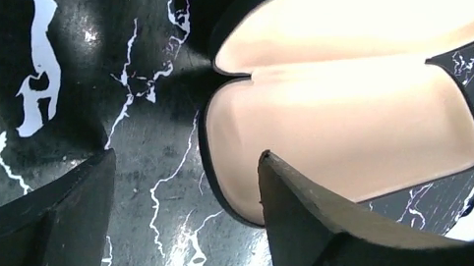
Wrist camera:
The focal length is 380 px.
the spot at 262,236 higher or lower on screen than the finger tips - Lower.
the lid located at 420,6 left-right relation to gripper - Right.
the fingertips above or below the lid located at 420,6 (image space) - Below.
